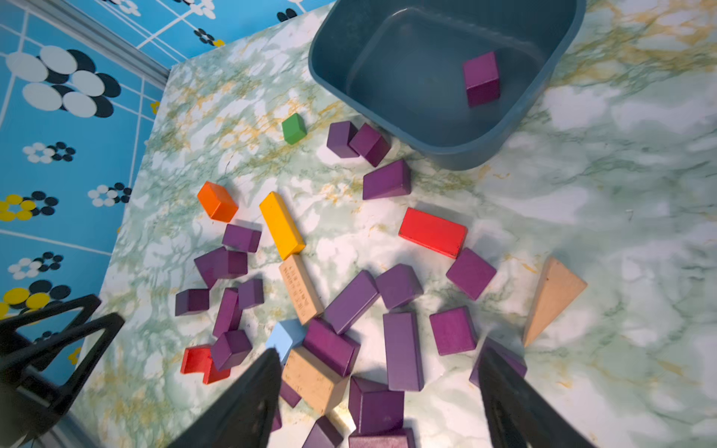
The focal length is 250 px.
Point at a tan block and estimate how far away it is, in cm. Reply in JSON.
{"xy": [310, 377], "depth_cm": 23.7}
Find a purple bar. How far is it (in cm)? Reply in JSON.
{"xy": [357, 297], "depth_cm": 25.3}
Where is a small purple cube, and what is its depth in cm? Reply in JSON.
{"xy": [471, 273], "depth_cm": 20.1}
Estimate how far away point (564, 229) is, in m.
0.207
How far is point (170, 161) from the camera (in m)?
0.487
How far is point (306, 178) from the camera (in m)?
0.334
